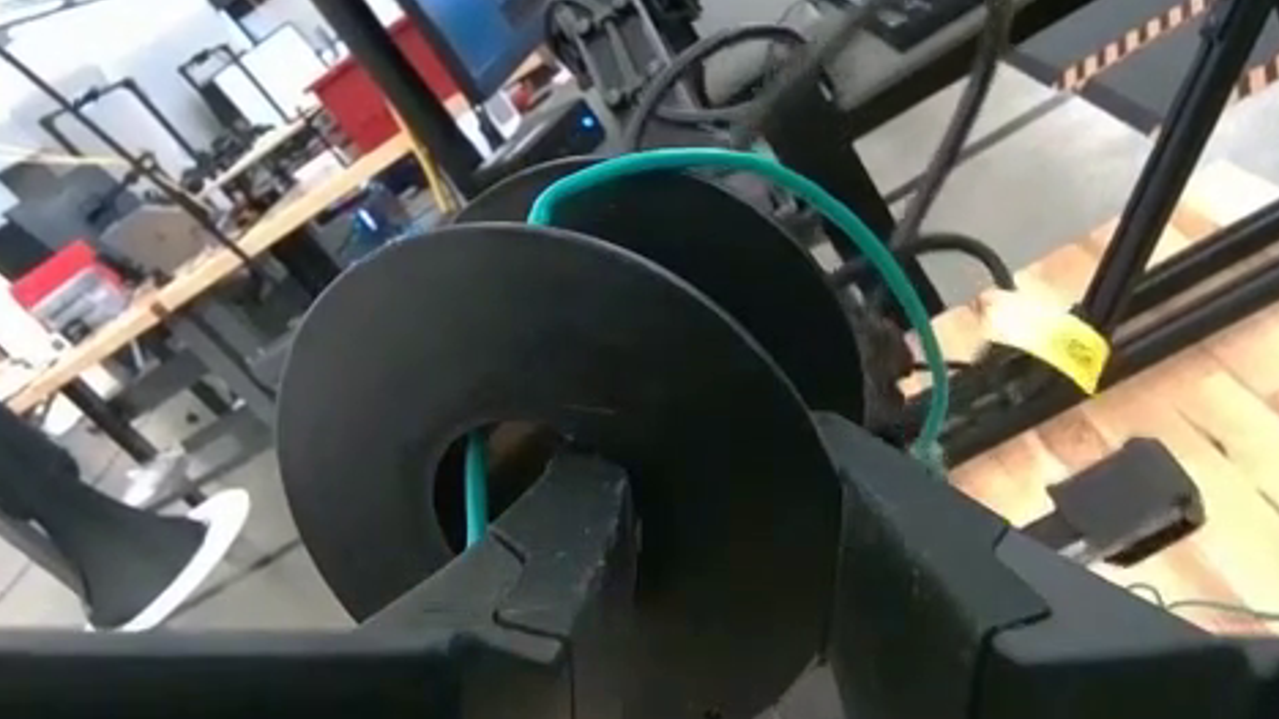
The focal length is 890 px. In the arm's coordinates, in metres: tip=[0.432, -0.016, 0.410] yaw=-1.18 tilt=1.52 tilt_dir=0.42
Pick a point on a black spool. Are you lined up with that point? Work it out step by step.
Black spool: pixel (711, 460)
Where the gripper would land if lowered vertically: below the image
Gap right in the image ~ 0.003 m
Gap up in the image ~ -0.019 m (measured parallel to the ground, though from here the point appears above the landing spot)
Image right, in the arm's axes = (cos(yaw), sin(yaw)) = (cos(-1.18), sin(-1.18)) = (0.381, -0.925)
Image up, in the arm's axes = (-sin(yaw), cos(yaw)) = (0.925, 0.381)
Move = gap right * image right + gap up * image up = 0.003 * (0.381, -0.925) + (-0.019) * (0.925, 0.381) = (-0.016, -0.010) m
Goal = tip + move = (0.432, -0.016) + (-0.016, -0.010) = (0.416, -0.026) m
Distance to move = sqrt((-0.016)**2 + (-0.010)**2) = 0.019 m
Lined up (within 0.02 m)? 0.019 < 0.02, so yes
